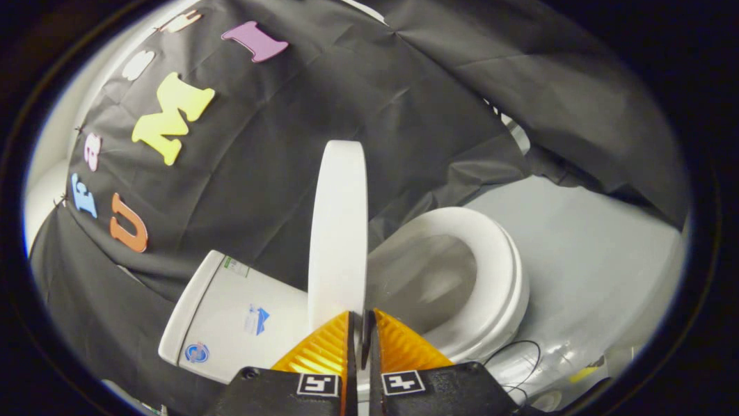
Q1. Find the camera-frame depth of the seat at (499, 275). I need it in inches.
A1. around 10.2 in

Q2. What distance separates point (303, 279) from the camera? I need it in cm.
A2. around 112.9 cm

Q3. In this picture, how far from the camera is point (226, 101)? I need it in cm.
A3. around 64.9 cm

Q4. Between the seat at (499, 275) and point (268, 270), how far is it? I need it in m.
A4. around 1.082 m

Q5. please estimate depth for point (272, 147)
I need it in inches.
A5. around 32.1 in

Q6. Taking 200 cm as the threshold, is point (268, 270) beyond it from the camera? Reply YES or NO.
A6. NO

